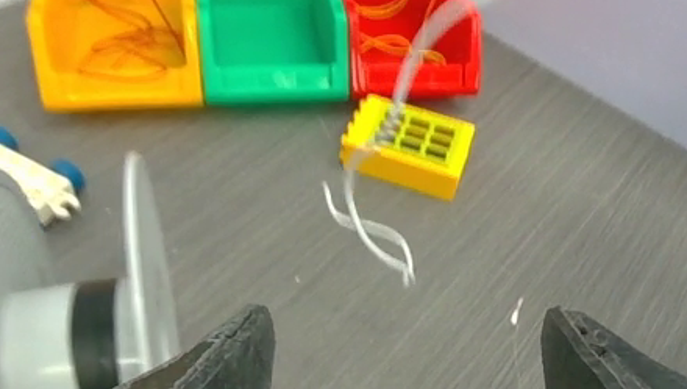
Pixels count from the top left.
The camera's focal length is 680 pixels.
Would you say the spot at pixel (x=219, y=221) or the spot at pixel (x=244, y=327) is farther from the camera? The spot at pixel (x=219, y=221)
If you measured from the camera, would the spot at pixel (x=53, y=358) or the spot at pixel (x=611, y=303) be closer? The spot at pixel (x=53, y=358)
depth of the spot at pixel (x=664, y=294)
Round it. 0.51 m
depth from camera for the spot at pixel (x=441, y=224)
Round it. 0.54 m
